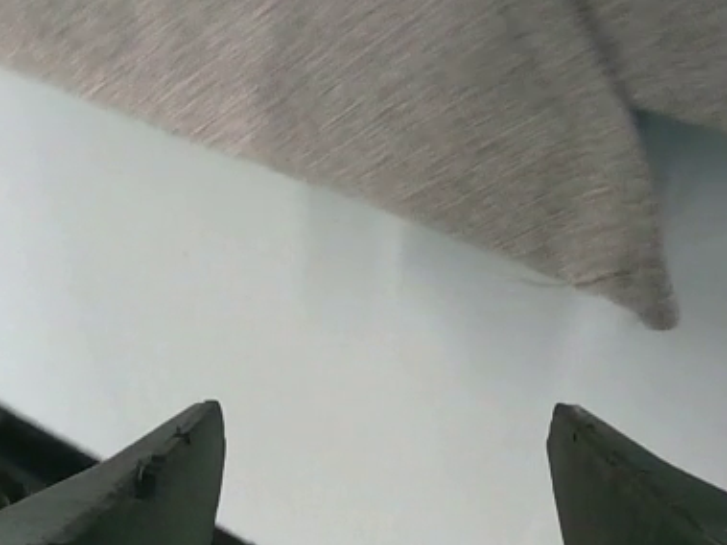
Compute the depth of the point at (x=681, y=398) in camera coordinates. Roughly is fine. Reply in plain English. The camera is separated from the point at (x=681, y=398) by 17 centimeters.
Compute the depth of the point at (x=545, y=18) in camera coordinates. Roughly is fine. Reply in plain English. The camera is separated from the point at (x=545, y=18) by 14 centimeters.
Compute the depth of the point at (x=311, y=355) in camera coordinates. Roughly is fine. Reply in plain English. The camera is separated from the point at (x=311, y=355) by 24 centimeters.
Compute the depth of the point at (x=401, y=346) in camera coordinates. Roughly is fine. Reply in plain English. The camera is separated from the point at (x=401, y=346) by 21 centimeters.
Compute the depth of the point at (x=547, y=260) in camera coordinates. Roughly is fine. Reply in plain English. The camera is separated from the point at (x=547, y=260) by 16 centimeters.
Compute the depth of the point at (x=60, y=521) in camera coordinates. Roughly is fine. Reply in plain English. The camera is separated from the point at (x=60, y=521) by 9 centimeters.
